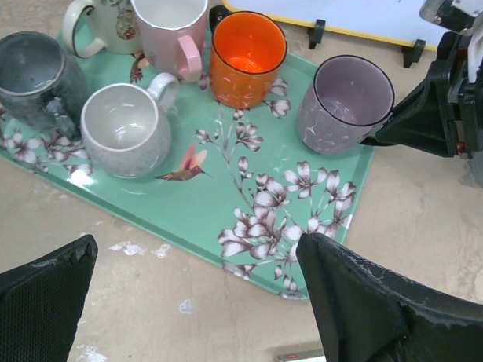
<question>Which object, the black handle located at [218, 12] or the grey mug located at [35, 76], has more distance to the camera?</question>
<answer>the black handle</answer>
<question>Determine the physical width of the white mug located at [126, 127]. (Unit: centimetres)</question>
<answer>~9 cm</answer>
<question>Report the depth value at the white mug located at [126, 127]. (Unit: centimetres)</question>
<answer>~39 cm</answer>
